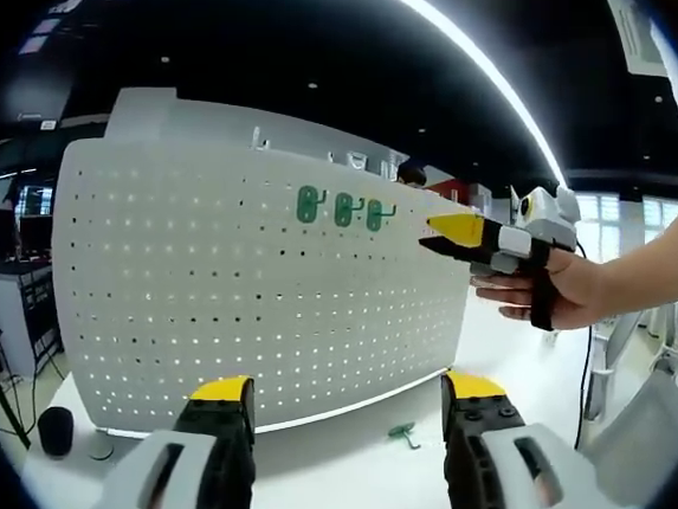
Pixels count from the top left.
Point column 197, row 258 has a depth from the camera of 23.4 cm.
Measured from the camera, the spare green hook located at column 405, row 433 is 28.9 cm away.
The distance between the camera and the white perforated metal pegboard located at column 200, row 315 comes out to 23.9 cm.
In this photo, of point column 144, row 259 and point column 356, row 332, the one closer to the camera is point column 144, row 259.
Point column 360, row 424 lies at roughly 32.3 cm from the camera.
